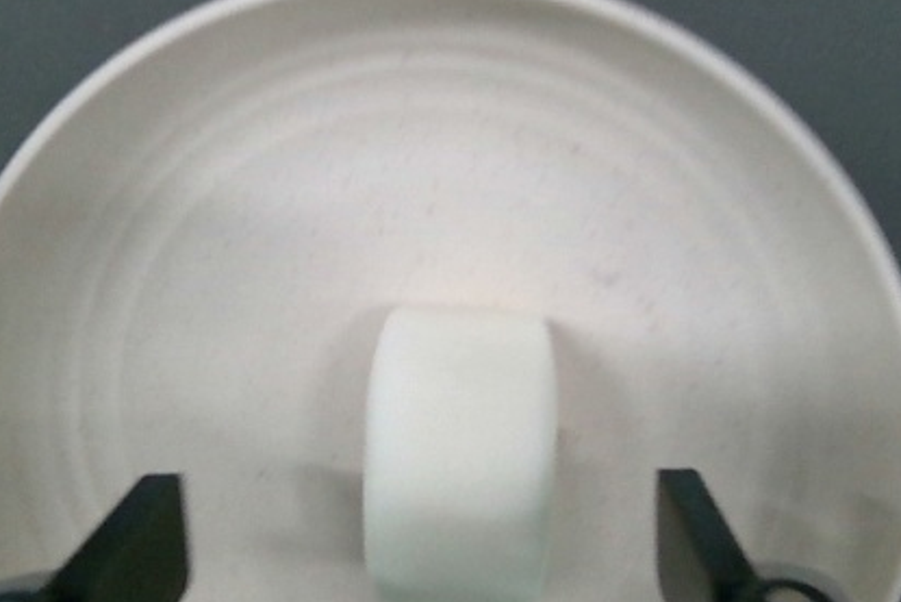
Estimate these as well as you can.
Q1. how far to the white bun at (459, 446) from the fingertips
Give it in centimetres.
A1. 1.7

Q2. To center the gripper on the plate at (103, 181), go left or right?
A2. left

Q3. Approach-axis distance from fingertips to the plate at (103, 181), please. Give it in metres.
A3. 0.012

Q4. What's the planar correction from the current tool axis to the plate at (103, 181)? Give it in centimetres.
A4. left: 6.6, up: 6.8

